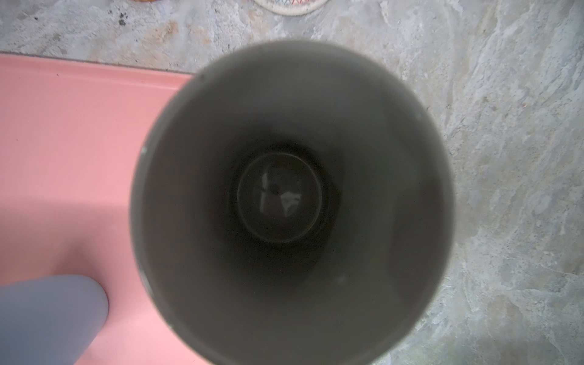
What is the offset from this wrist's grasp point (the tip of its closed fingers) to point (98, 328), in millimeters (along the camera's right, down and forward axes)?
(-160, 58, 86)

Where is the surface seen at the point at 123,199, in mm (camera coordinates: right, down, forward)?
(-150, 2, 195)

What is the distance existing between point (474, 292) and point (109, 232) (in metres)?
0.376

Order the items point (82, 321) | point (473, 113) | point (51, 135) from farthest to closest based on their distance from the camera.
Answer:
point (473, 113) → point (51, 135) → point (82, 321)

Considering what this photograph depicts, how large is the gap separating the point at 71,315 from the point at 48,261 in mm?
74

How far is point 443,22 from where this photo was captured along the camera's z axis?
0.697 ft

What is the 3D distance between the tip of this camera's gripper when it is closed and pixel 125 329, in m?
0.191

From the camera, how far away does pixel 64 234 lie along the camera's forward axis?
0.192 m

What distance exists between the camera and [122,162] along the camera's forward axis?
19.4 centimetres

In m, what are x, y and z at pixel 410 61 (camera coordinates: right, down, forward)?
(0.133, -0.130, 0.211)

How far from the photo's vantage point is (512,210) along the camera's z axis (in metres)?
0.219

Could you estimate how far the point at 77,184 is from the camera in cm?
19.2

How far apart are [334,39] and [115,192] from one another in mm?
255

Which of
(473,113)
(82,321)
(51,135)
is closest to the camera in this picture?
(82,321)

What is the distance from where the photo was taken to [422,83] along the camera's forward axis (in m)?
0.212

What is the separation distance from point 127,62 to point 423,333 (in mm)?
391

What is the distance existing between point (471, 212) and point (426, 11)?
0.658 ft

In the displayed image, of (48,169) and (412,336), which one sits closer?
(48,169)

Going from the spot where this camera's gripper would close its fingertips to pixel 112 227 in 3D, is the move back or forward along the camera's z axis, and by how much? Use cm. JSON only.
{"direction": "forward", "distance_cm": 10.0}

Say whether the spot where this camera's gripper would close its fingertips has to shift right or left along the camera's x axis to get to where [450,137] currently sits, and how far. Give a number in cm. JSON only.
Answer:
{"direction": "right", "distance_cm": 17.9}

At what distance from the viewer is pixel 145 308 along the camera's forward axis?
197 mm

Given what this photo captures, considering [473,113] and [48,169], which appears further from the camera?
[473,113]

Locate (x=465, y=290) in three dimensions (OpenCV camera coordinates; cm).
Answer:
(19.6, 9.3, 21.8)

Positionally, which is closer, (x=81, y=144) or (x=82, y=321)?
(x=82, y=321)

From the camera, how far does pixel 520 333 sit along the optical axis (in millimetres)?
222

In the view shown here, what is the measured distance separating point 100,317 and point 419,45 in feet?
1.280

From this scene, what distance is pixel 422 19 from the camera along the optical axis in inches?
8.31
